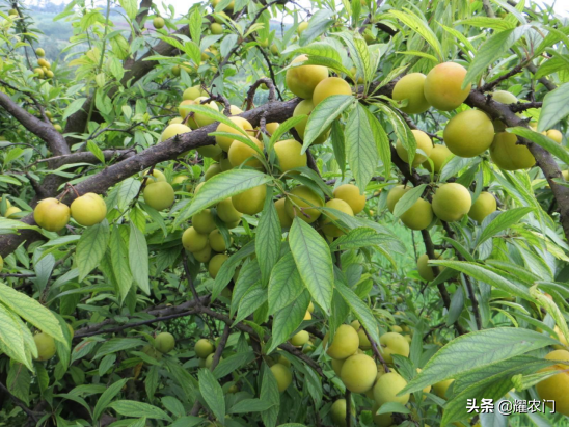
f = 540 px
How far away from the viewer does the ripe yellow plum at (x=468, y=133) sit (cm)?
That's 46.1 cm.
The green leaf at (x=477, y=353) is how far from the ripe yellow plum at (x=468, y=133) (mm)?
Approximately 189 mm.
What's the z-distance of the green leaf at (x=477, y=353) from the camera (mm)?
Roughly 368 mm from the viewpoint.
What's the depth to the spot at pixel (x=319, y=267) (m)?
Its depth is about 0.428 m.
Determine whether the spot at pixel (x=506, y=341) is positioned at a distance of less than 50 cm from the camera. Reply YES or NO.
YES
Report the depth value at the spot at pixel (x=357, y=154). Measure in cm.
It's roughly 45.2 cm from the lens.
